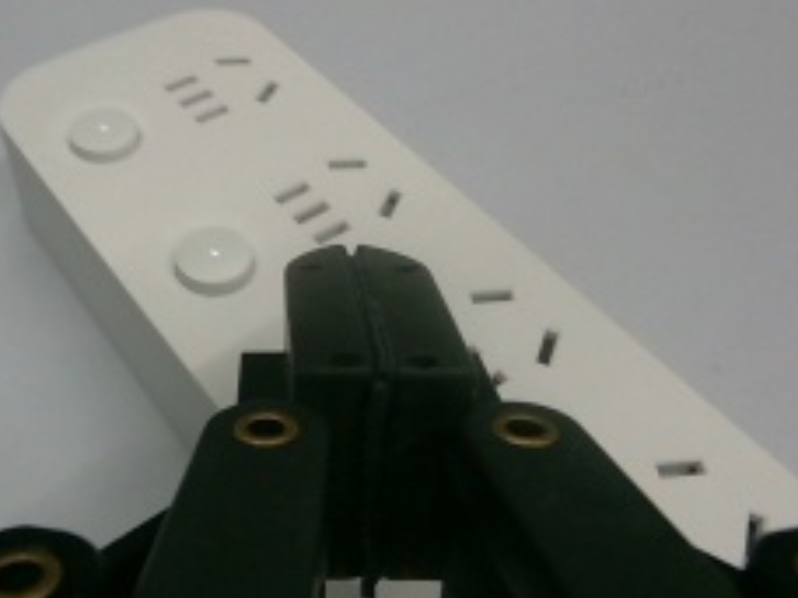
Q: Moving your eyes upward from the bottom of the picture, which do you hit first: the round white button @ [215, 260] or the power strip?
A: the round white button
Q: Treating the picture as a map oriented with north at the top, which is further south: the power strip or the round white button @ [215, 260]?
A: the round white button
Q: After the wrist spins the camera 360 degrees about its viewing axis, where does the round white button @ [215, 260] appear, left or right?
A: left
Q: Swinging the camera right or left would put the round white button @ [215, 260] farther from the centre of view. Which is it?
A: right
